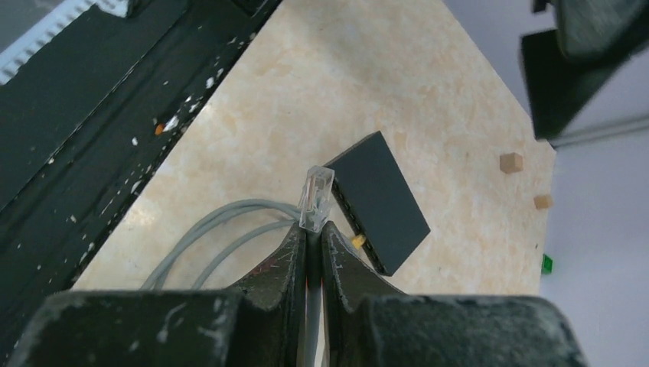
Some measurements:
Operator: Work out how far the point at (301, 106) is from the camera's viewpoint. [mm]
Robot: around 398 mm
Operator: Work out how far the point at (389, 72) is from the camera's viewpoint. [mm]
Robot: around 499 mm
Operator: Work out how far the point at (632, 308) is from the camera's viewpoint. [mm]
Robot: around 572 mm
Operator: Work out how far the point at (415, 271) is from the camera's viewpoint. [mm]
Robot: around 468 mm
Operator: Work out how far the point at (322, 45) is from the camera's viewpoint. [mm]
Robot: around 431 mm
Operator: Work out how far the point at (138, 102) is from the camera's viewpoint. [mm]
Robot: around 293 mm
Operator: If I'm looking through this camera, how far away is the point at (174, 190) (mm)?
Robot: around 303 mm
